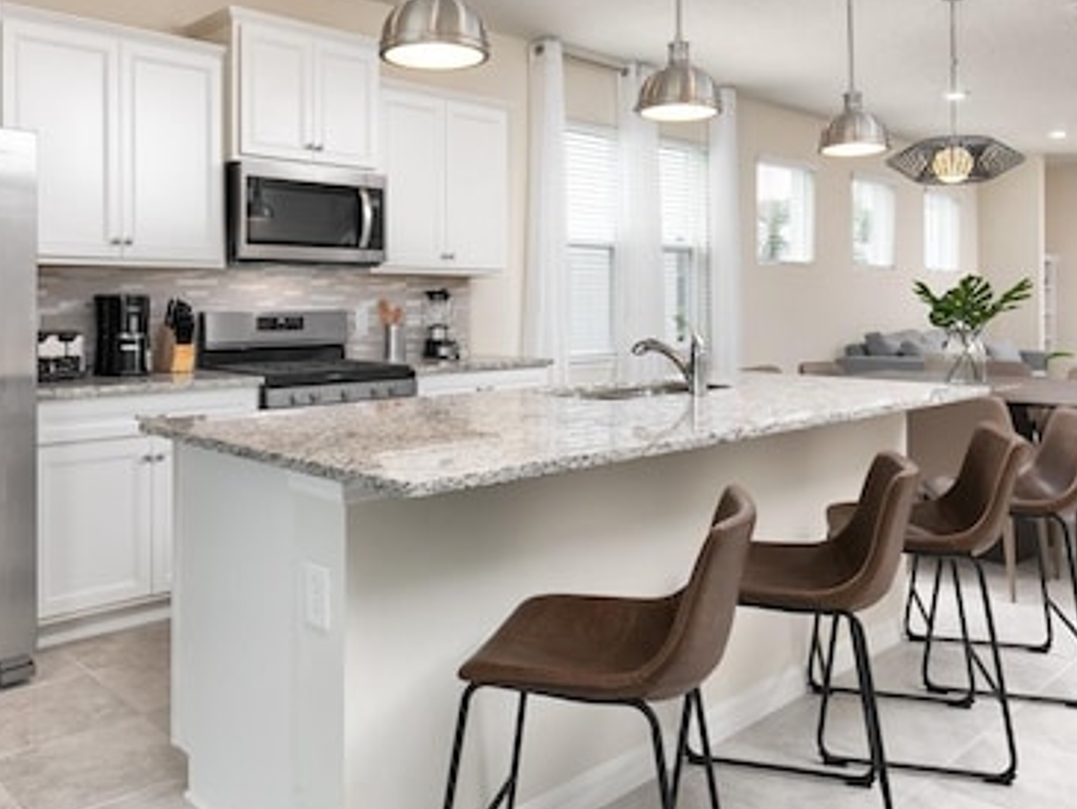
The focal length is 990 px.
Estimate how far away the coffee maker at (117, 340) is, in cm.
401.2
